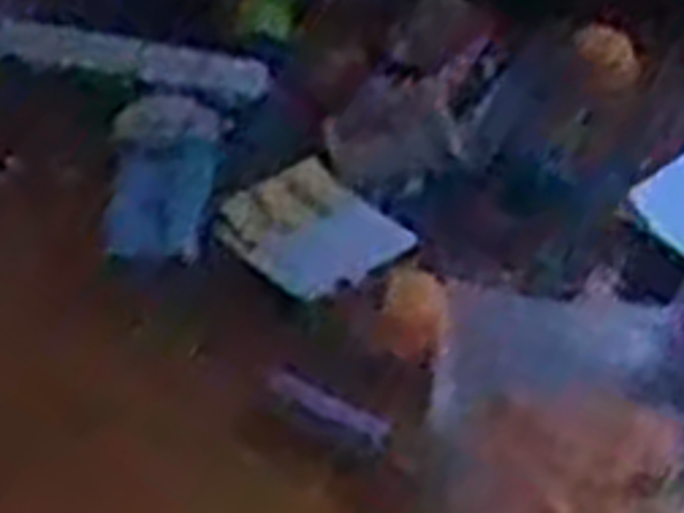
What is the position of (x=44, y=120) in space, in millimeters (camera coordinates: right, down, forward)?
(-78, -36, 563)

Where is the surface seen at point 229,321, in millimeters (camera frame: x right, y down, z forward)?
(-27, 16, 513)

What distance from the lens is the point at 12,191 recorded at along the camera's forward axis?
549 millimetres

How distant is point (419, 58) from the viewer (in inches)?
23.05

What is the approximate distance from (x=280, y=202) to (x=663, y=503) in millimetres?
138

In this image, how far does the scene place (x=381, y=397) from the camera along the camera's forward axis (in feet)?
1.622

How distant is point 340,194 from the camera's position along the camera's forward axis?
0.541 metres

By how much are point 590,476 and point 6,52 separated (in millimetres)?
216

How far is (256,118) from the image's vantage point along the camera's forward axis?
1.833 feet

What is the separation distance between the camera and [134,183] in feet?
1.797

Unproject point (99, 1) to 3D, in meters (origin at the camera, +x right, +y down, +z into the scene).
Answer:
(-0.069, -0.073, 0.611)

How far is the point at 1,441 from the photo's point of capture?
0.508 metres

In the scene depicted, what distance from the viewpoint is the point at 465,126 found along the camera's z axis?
1.808 feet

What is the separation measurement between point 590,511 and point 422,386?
5.9 cm

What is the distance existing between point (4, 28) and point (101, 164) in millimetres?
64

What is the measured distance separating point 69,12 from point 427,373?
0.558 feet

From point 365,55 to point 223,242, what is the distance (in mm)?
76

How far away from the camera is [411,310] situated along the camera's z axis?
512 millimetres
